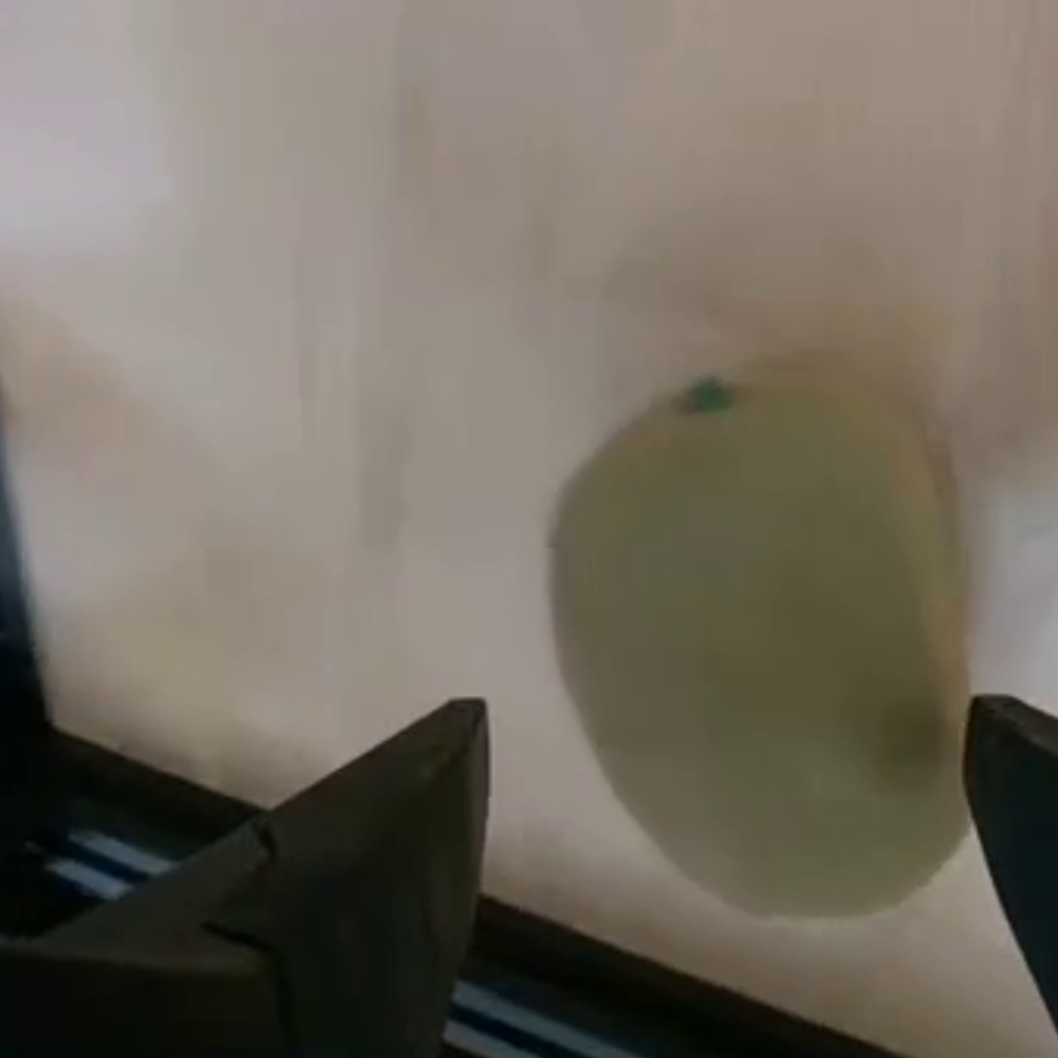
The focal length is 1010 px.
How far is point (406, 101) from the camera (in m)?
0.135
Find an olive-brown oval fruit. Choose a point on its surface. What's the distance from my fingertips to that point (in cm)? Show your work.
Where the fingertips would meet: at (724, 739), depth ≈ 10.9 cm
Olive-brown oval fruit: at (763, 636), depth ≈ 11.7 cm
Ahead = object depth - fingertip depth = 11.7 - 10.9 = 0.8 cm
Right of the fingertips ≈ 0.5 cm
Down from the fingertips ≈ -1.1 cm
Total distance = √(ahead² + right² + down²) = √(0.8² + 0.5² + (-1.1)²) = 1.4 cm
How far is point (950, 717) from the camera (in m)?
0.119
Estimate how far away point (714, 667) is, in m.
0.119
